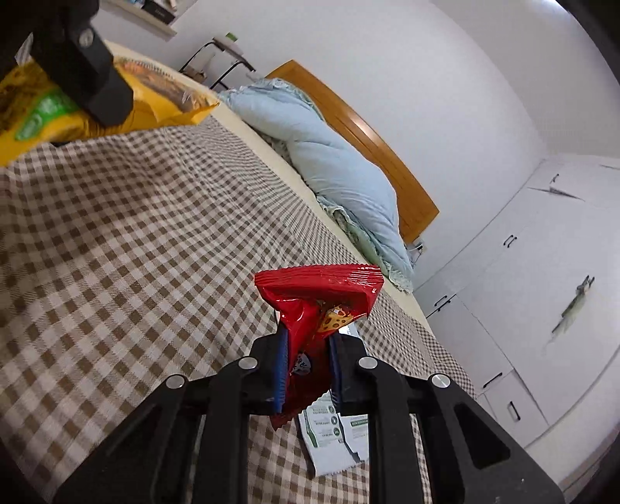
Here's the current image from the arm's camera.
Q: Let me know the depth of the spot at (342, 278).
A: 12.2 cm
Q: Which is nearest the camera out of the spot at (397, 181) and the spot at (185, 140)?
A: the spot at (185, 140)
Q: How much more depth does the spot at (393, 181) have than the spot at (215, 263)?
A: 154.5 cm
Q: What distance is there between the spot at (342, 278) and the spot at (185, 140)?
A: 29.0 cm
